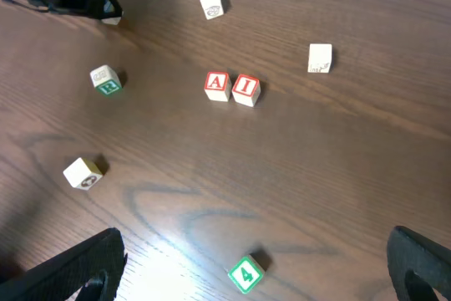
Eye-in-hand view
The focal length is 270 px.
Query: Is the stray block near (247, 89) within a radius of 20 centimeters around the gripper fingertips? Return a boolean.
Result: false
